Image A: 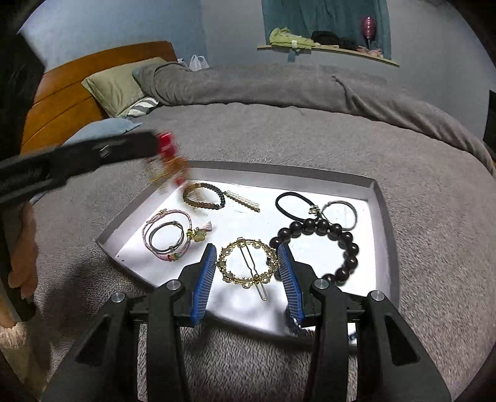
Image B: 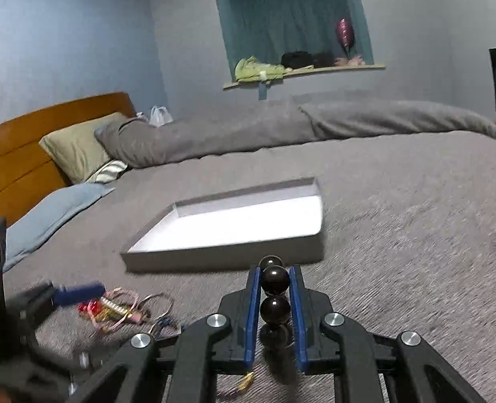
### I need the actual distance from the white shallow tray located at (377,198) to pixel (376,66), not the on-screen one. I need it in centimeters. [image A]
about 220.2cm

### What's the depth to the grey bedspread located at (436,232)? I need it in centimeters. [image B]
about 22.9cm

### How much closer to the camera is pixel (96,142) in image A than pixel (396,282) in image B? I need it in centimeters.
10.9cm

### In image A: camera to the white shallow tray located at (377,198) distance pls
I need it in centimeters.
about 18.5cm

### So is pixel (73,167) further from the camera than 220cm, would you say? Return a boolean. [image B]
false

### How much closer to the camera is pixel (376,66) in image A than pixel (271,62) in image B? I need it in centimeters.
132.9cm

